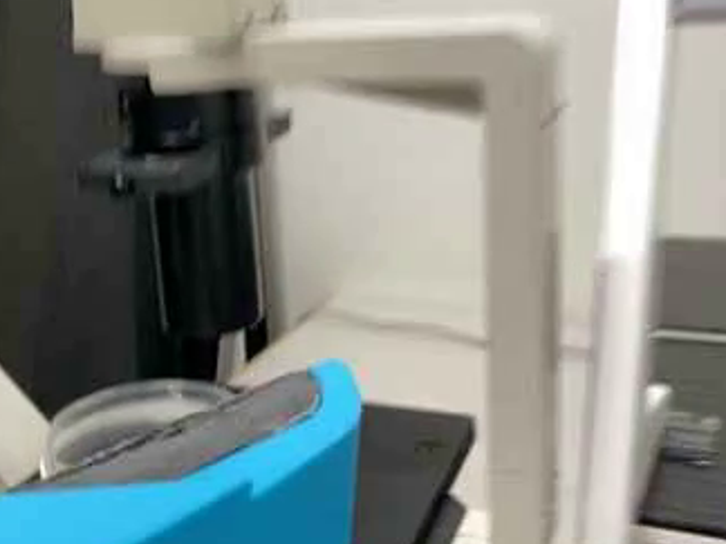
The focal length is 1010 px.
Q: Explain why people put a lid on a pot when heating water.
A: A lid traps heat and steam, so the water boils faster.
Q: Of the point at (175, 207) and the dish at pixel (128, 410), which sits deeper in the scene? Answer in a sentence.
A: The dish at pixel (128, 410) is further.
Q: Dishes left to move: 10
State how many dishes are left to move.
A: 10 dishes
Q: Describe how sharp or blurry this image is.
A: Blurry overall
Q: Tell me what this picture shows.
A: A bright blue and grey gripper part is in front of a clear round dish, with a black cylindrical device and a pale frame behind it.
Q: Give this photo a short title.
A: Clear dish beneath a black cylinder
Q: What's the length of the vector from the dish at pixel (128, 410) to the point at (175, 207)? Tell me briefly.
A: Looks like 13.8 cm.
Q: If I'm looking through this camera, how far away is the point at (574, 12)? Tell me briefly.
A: Estimated at 108.3 cm.
